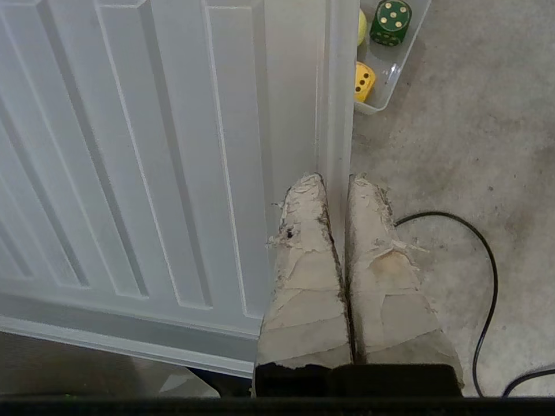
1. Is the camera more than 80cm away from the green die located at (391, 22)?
no
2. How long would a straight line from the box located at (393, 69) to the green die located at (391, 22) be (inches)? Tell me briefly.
Between the box located at (393, 69) and the green die located at (391, 22), the distance is 2.7in.
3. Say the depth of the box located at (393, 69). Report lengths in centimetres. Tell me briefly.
From where the picture was taken, the box located at (393, 69) is about 55.9cm away.
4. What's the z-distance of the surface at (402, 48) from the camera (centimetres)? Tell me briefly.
The surface at (402, 48) has a depth from the camera of 55.2cm.
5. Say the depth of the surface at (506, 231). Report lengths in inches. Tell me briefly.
Along the camera's viewing axis, the surface at (506, 231) is 21.5in out.
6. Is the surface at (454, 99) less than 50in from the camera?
yes
